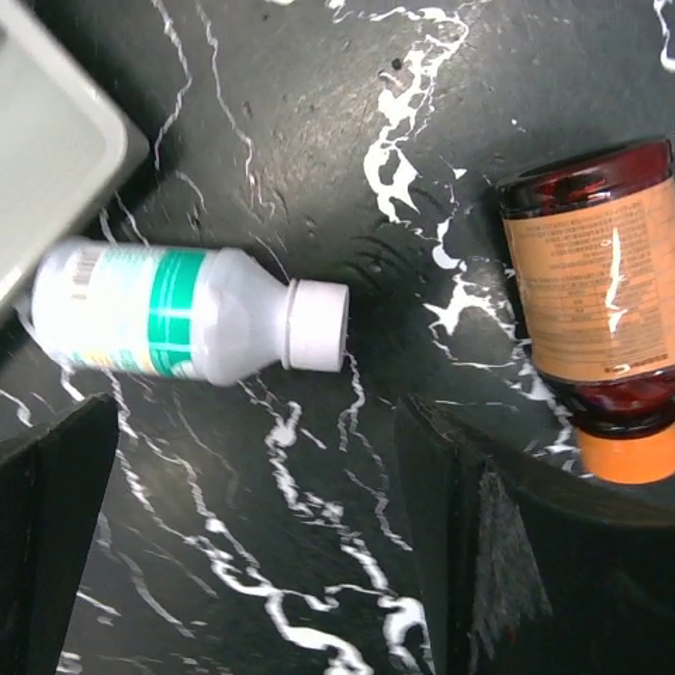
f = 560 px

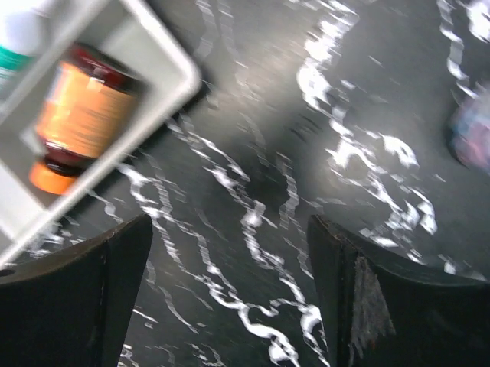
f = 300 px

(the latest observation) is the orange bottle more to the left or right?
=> left
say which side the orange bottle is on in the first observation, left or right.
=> right
